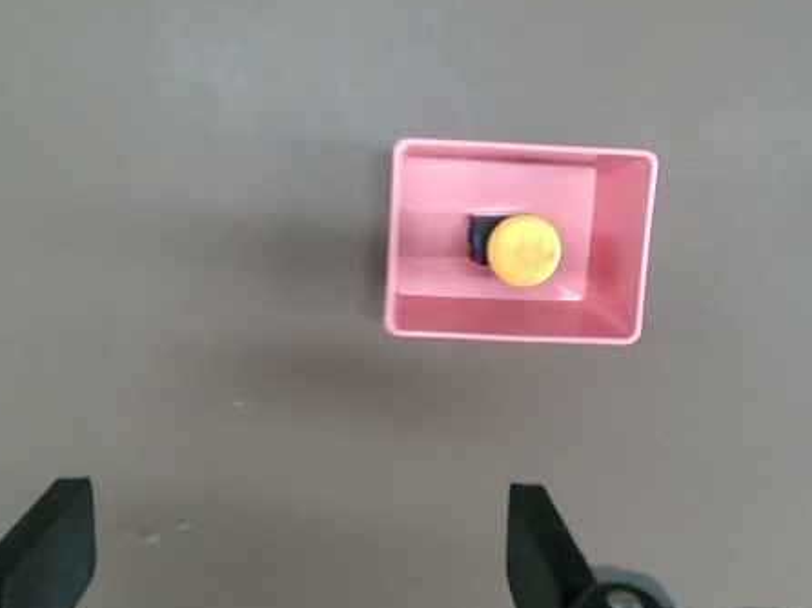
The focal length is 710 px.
Operator: Is the yellow cap still farther away than 10cm along the line the tool tip is pointing? Write 1 for yes and 0 for no.
Robot: 1
Operator: If the hand keeps moving straight where it points, how far until the fingertips are level with the pink box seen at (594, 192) (cm)? No need to be exact.
Robot: 30cm.
Operator: What side-to-side motion aligns the claw with the pink box (cm)? No need to be exact.
Robot: 17cm right.
Operator: teleop check: sideways distance from claw to the yellow cap (cm)? No need to be exact.
Robot: 10cm right.
Operator: In the eye-in-hand camera, how far vertically is the yellow cap from the gripper's approach line (cm)? No need to be exact.
Robot: 4cm up.
